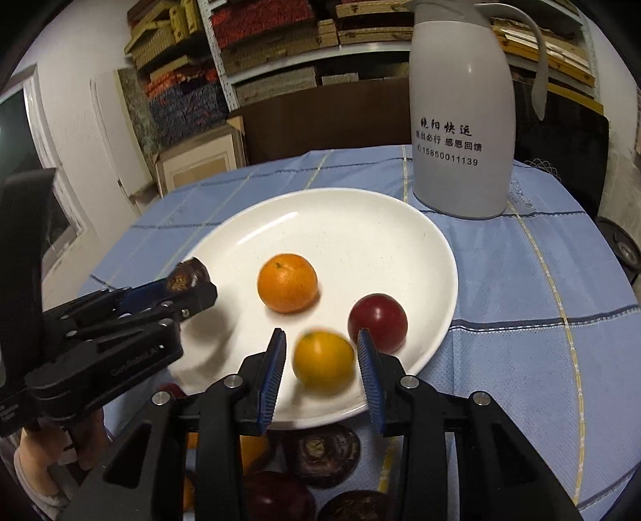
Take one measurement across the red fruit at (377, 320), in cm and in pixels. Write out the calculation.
Actual size ≈ 3.8 cm
Endpoints: (350, 311), (407, 331)
Apparent size = sqrt((407 - 350)^2 + (331 - 311)^2) = 60 px
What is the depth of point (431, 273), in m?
0.181
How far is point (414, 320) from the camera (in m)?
0.165
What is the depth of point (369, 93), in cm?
79.5
